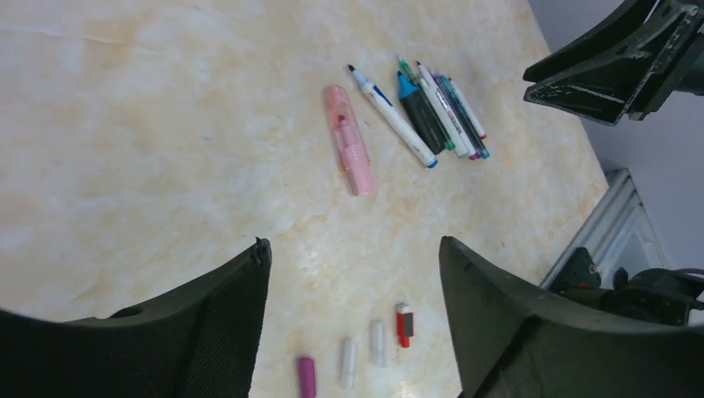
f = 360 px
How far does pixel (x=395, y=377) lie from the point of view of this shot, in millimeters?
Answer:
Maybe 354 millimeters.
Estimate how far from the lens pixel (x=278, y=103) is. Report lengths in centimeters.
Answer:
I'd say 32.4 centimeters.
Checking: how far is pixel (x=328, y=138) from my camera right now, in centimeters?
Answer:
It's about 34.5 centimeters away.
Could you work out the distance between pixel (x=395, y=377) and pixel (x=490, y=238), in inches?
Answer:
The distance is about 7.9 inches.
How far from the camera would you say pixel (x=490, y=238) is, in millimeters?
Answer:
Approximately 442 millimeters.
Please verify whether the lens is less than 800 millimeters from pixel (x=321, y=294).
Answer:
Yes
